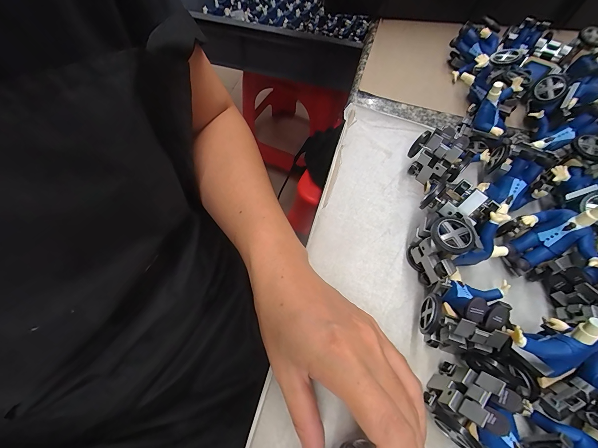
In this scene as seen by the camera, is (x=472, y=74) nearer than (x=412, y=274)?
No

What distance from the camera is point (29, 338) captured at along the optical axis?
14.4 cm

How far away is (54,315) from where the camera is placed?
0.151 m

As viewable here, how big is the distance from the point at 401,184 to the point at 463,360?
0.152 metres

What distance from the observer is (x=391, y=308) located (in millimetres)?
210

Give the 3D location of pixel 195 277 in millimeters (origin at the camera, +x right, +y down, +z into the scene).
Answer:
(-97, 50, 264)

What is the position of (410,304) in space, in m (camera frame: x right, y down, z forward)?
(0.084, 0.060, 0.212)

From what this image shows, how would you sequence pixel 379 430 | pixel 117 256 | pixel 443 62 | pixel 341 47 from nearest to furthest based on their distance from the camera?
pixel 379 430 → pixel 117 256 → pixel 443 62 → pixel 341 47

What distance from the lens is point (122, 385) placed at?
0.728 feet

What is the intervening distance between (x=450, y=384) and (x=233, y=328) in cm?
19.7

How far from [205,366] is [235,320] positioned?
53 mm

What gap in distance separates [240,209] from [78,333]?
4.87 inches

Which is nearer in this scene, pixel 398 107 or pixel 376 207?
pixel 376 207

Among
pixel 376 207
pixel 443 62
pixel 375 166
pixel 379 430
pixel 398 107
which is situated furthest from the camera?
pixel 443 62

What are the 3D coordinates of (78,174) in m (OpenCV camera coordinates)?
(-0.113, -0.026, 0.144)

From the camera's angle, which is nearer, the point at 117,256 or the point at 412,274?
the point at 117,256

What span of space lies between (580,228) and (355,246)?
153 mm

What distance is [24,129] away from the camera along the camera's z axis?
127 millimetres

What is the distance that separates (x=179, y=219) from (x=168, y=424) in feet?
0.615

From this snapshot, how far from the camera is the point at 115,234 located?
16.7 centimetres

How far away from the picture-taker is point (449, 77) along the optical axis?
1.131 ft

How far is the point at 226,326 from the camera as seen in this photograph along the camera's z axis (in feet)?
0.947

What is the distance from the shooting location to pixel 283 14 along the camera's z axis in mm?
776
